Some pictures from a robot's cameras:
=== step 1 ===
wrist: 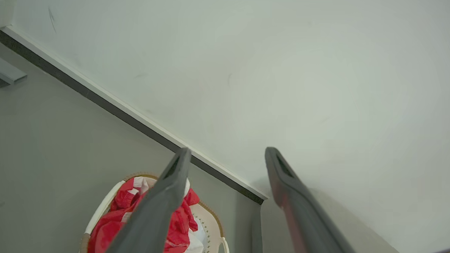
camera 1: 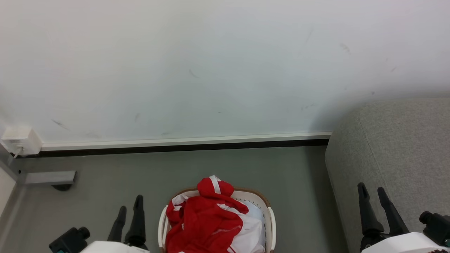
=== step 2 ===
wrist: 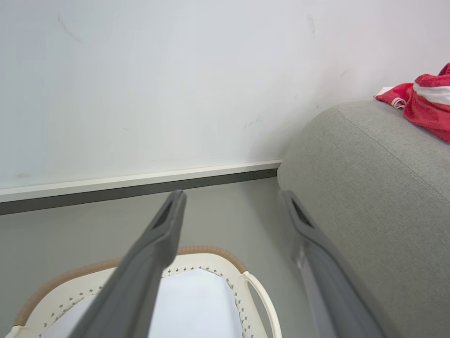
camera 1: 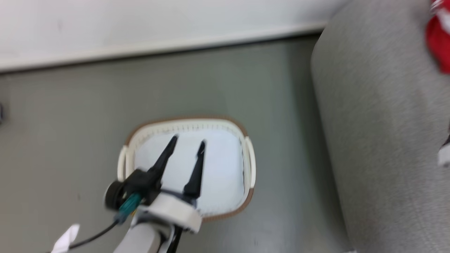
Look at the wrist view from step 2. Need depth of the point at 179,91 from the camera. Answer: 46.4 cm
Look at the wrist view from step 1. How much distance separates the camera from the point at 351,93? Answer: 56.4 cm
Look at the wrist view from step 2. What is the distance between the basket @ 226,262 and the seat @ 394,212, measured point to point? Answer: 27.6 cm
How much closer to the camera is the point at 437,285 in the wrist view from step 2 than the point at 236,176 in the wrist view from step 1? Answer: 52.2 cm
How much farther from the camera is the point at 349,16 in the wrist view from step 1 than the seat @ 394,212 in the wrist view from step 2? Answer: 11.4 cm
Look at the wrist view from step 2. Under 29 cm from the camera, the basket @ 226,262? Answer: no
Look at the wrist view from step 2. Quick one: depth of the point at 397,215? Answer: 33.9 cm
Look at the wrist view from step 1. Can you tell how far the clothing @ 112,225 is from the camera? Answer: 34.7 cm
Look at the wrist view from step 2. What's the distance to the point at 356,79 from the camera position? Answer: 62.9 cm
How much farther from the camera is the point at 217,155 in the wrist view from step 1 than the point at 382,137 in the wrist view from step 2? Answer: 36.1 cm
